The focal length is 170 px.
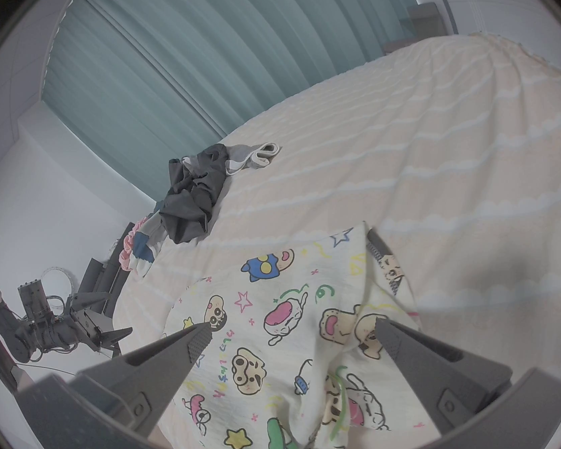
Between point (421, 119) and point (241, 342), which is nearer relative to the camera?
point (241, 342)

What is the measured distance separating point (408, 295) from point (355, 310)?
53 millimetres

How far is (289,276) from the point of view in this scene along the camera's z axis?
177mm

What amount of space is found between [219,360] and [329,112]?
23.55 inches

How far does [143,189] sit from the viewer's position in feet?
6.633

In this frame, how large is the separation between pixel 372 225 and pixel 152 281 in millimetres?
672

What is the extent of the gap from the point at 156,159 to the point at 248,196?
1913mm

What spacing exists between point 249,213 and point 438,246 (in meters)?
0.316

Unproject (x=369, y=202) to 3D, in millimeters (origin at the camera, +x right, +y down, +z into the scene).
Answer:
(111, -29, 201)

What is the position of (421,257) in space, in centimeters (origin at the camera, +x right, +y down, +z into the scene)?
(13.1, 2.9, 13.0)

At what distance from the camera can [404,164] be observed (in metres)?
0.197

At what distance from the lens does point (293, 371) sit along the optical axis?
0.120m

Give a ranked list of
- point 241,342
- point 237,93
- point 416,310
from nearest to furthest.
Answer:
point 416,310
point 241,342
point 237,93

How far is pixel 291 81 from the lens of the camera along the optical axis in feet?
3.367

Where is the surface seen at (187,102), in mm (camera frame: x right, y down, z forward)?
(-758, -996, 1163)

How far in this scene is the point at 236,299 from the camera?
0.187 m

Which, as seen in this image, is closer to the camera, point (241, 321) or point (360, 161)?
point (241, 321)

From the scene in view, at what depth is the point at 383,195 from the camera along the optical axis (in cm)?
19.3

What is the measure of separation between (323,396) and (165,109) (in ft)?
6.250

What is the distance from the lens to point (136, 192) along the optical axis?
1.987 meters

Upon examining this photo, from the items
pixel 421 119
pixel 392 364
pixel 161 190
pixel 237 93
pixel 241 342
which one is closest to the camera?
pixel 392 364

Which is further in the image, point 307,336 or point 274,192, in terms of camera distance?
point 274,192

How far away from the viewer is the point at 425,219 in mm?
144
